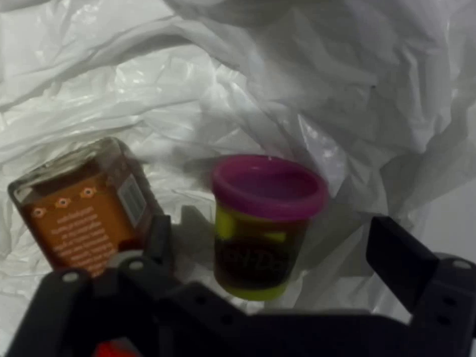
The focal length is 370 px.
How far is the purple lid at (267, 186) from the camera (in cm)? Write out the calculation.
Actual size ≈ 4.9 cm
Edges: (212, 176), (326, 198)
Size in the image = √((326 - 212)² + (198 - 176)²) = 116 px
Distance from the camera = focal length × actual size / size in the image = 370 × 4.9 / 116 = 15.6 cm
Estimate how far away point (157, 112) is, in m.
0.181
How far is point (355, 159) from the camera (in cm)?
16.9
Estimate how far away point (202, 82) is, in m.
0.176
